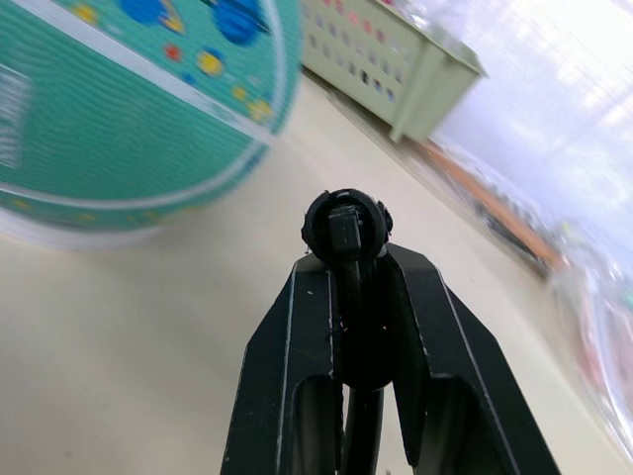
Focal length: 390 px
(1) From where this photo was taken, how far away is point x=547, y=308?
Solution: 41.6 cm
(2) Could you estimate how far point x=353, y=415 is from the camera?
Solution: 7.9 cm
(3) How far does the camera sit from point x=591, y=106?
Solution: 61.8 cm
(4) How far is point x=353, y=415 located from point x=547, y=308?
Solution: 41.5 cm
(5) What's the distance from my viewpoint to point x=572, y=132?
Solution: 64.0 cm
(6) Tell me how far into the scene point x=394, y=63 sits, measured from the camera.
Solution: 43.0 cm
(7) Of point x=271, y=325 and point x=610, y=460, which lies nearer to the camera?
Solution: point x=271, y=325
(8) How far apart are point x=572, y=132 and point x=271, y=325 in real space, point to point?
Solution: 73.7 cm
